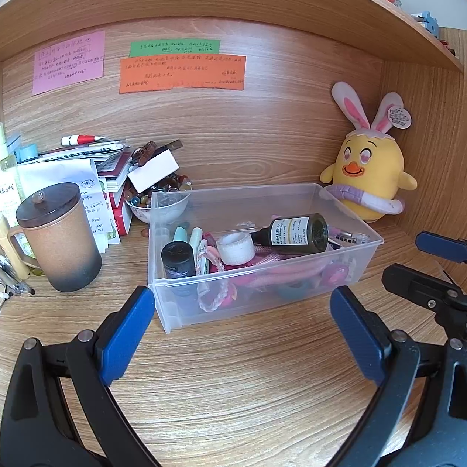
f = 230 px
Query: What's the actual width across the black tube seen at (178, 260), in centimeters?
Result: Roughly 2.5 centimeters.
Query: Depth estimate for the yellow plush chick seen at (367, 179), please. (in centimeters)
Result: Roughly 34.5 centimeters from the viewpoint.
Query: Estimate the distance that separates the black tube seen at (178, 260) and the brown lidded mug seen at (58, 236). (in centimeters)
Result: ~14.8 centimeters
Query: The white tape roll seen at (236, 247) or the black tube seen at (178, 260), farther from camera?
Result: The white tape roll is the more distant one.
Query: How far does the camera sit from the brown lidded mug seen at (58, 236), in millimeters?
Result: It's roughly 181 millimeters from the lens.
